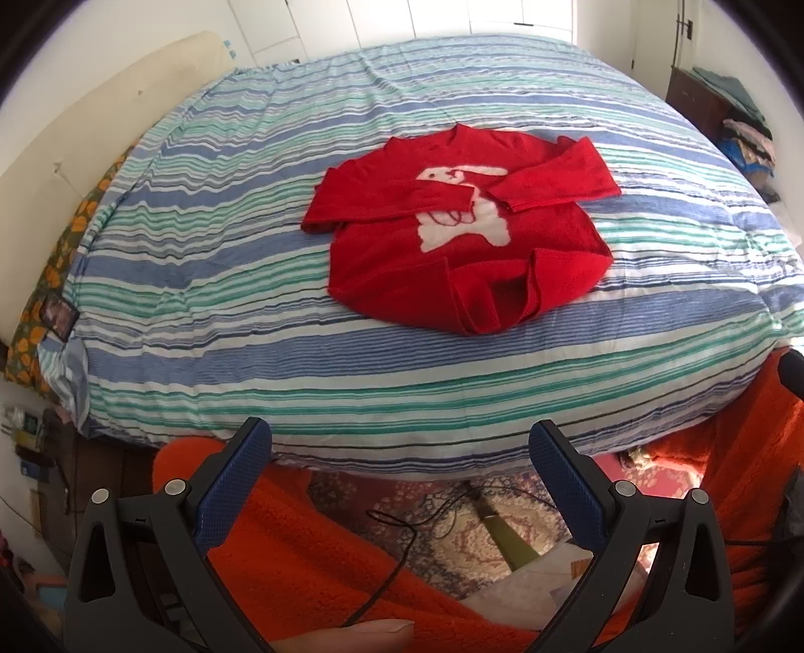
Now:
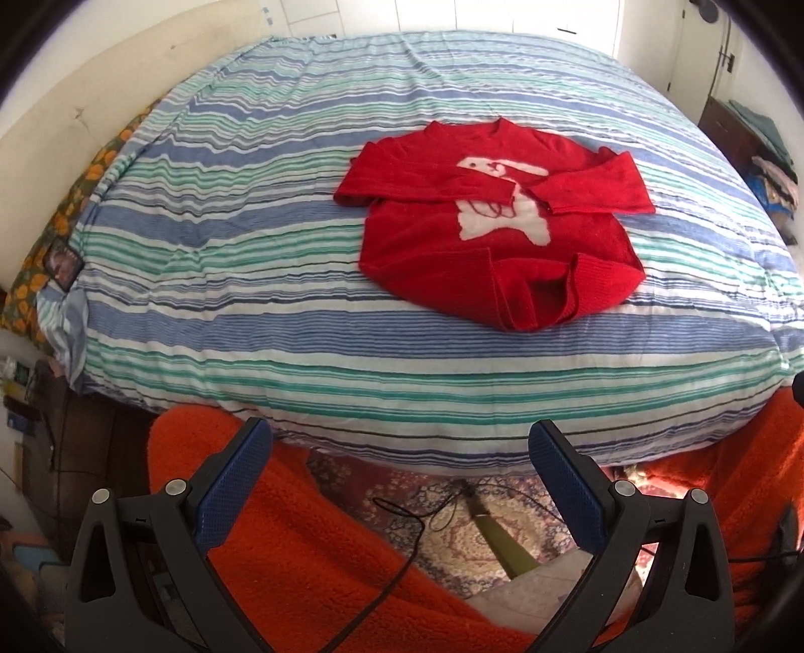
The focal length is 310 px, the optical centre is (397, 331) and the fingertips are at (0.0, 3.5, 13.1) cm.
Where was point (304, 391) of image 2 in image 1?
[286, 414]
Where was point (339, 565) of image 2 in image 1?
[328, 572]
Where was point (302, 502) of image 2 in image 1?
[291, 516]
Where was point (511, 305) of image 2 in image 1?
[472, 310]
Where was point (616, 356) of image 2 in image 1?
[587, 346]
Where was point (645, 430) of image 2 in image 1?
[628, 415]
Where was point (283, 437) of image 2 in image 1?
[276, 460]
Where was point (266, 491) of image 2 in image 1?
[257, 508]
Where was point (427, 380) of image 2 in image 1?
[399, 392]
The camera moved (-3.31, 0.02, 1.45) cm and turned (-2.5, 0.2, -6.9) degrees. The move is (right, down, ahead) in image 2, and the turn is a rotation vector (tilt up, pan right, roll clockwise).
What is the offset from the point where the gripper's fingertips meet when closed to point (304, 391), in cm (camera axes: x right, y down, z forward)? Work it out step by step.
In image 1: (286, 414)
Lens distortion: too large to triangulate
Estimated depth ≈ 27.1 cm
Right of the camera ≈ -8.5 cm
Down from the camera ≈ 5.5 cm
Offset = (right, down, depth) - fingertips = (-8.5, 5.5, 27.1) - (0.0, 3.5, 13.1) = (-8.5, 2.0, 14.0) cm
Is that point where the fingertips would close? no
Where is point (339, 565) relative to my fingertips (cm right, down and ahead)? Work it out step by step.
In image 1: (328, 572)
Lens distortion: too large to triangulate
Estimated depth ≈ 17.6 cm
Right of the camera ≈ -4.2 cm
Down from the camera ≈ 17.0 cm
Offset = (right, down, depth) - fingertips = (-4.2, 17.0, 17.6) - (0.0, 3.5, 13.1) = (-4.2, 13.5, 4.5) cm
Is that point where the fingertips would close? no
